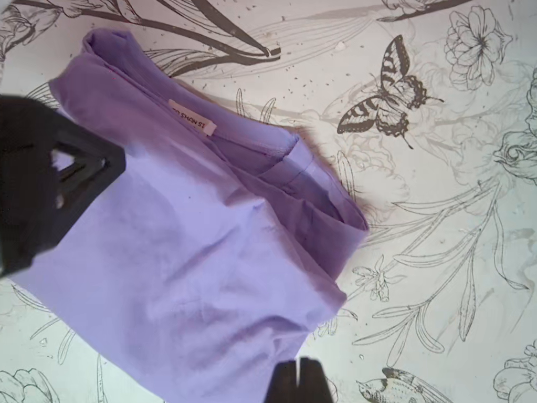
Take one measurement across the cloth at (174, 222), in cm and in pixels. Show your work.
True size: about 22.7 cm
Edges: (87, 341), (250, 120)
Size in the image = sqrt((250 - 87)^2 + (341 - 120)^2) = 275 px
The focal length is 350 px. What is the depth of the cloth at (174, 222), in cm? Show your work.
Distance from the camera = focal length * true size / size in the image = 350 * 22.7 / 275 = 28.9 cm
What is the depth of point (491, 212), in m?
0.310
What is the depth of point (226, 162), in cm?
30.2
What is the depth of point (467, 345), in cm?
31.8
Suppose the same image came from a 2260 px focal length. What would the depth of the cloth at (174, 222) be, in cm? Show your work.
Distance from the camera = focal length * true size / size in the image = 2260 * 22.7 / 275 = 186.6 cm
